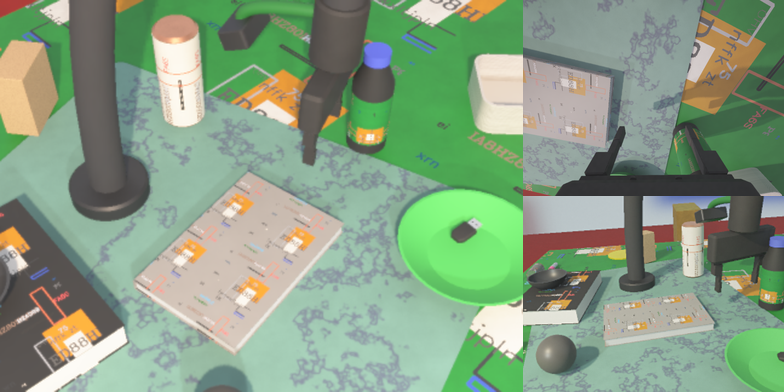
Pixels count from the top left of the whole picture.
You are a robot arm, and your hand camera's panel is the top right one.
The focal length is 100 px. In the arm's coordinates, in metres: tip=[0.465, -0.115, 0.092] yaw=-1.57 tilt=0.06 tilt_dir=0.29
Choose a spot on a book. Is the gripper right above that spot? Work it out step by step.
Book: pixel (566, 102)
Spot straight below the gripper: (655, 114)
Gap right in the picture ~ -0.133 m
Gap up in the picture ~ 0.031 m
Picture right, in the arm's axes = (cos(yaw), sin(yaw)) = (cos(-1.57), sin(-1.57)) = (0.001, -1.000)
Picture up, in the arm's axes = (-sin(yaw), cos(yaw)) = (1.000, 0.001)
Move = gap right * picture right + gap up * picture up = -0.133 * (0.001, -1.000) + 0.031 * (1.000, 0.001) = (0.031, 0.133) m
New position = tip + move = (0.465, -0.115) + (0.031, 0.133) = (0.496, 0.018) m
Length of the move = sqrt(0.031**2 + 0.133**2) = 0.137 m
Lined up (within 0.02 m)? 0.137 >= 0.02, so no
